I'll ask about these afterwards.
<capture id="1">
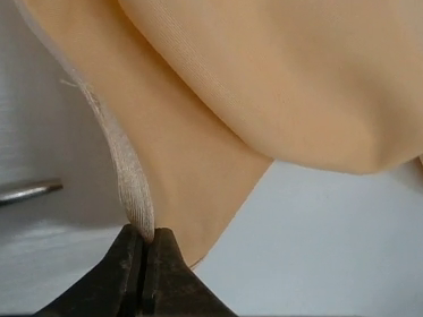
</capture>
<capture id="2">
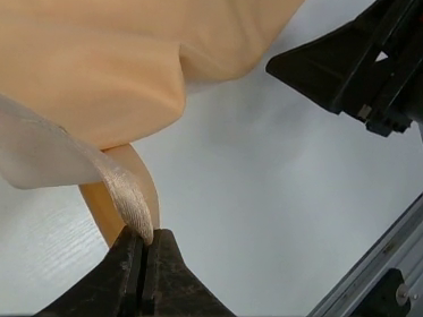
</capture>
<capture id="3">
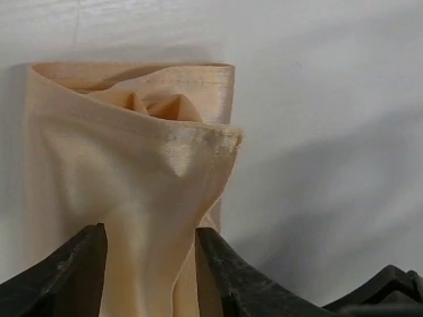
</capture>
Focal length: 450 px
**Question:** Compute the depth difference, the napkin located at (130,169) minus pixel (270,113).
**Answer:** -5.0 centimeters.

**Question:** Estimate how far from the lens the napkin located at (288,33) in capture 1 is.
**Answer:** 19.8 centimeters.

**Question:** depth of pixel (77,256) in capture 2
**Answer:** 32.6 centimeters.

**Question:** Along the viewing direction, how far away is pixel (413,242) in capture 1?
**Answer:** 33.6 centimeters.

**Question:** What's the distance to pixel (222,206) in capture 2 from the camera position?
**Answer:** 42.0 centimeters.

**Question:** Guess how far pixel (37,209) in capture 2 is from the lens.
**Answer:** 30.7 centimeters.

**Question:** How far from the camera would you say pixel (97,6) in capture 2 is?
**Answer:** 32.8 centimeters.

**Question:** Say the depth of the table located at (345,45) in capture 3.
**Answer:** 22.8 centimeters.

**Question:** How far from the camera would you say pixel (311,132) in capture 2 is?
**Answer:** 50.4 centimeters.

